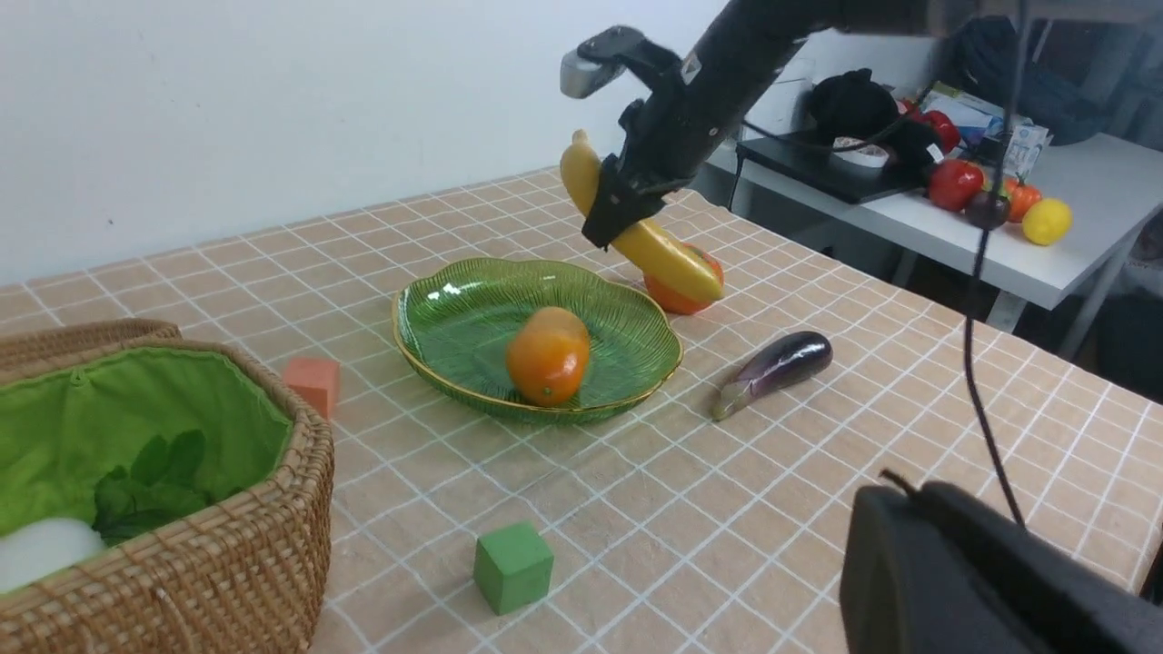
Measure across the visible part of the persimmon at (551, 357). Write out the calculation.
Real span ~ 6.5 cm
Edge pixels: (519, 332), (581, 381)
Span in pixels = sqrt((581 - 519)**2 + (381 - 332)**2) = 79 px
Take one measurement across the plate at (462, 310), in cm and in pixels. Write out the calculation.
Real span ~ 25.1 cm
Edge pixels: (393, 334), (683, 348)
Span in pixels = sqrt((683 - 393)**2 + (348 - 334)**2) = 290 px
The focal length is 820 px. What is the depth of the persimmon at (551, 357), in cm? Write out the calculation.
Distance = focal length * real span / span in pixels = 820 * 6.5 / 79 = 67.5 cm
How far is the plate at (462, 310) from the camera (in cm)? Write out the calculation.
Distance = focal length * real span / span in pixels = 820 * 25.1 / 290 = 71.0 cm
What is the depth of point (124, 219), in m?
0.774
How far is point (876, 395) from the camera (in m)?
0.819
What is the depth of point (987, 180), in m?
1.369
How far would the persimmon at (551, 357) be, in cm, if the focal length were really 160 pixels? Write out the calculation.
Distance = focal length * real span / span in pixels = 160 * 6.5 / 79 = 13.2 cm
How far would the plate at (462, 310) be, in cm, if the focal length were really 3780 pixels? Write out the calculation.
Distance = focal length * real span / span in pixels = 3780 * 25.1 / 290 = 327.2 cm
